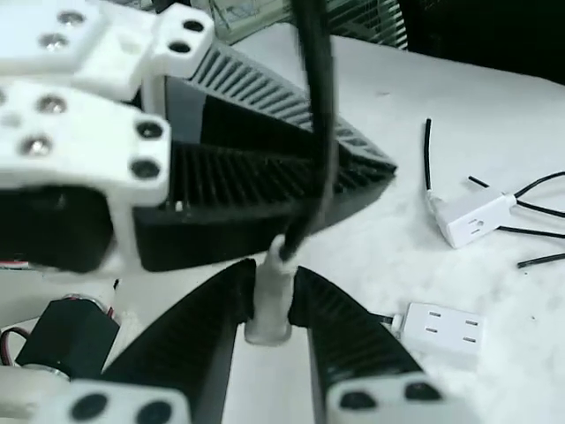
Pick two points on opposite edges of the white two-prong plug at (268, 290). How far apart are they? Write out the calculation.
Real span ≈ 1.2 cm
Endpoints: (254, 289), (293, 292)
Span in pixels = √((293 − 254)² + (292 − 289)²) = 39 px
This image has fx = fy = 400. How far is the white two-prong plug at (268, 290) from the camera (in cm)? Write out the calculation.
Distance = focal length × real span ÷ span in pixels = 400 × 1.2 ÷ 39 = 12.3 cm
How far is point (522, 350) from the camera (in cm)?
25.3
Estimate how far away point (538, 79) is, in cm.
46.5
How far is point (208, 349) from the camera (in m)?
0.09
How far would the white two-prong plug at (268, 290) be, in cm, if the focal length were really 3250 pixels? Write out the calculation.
Distance = focal length × real span ÷ span in pixels = 3250 × 1.2 ÷ 39 = 100.0 cm
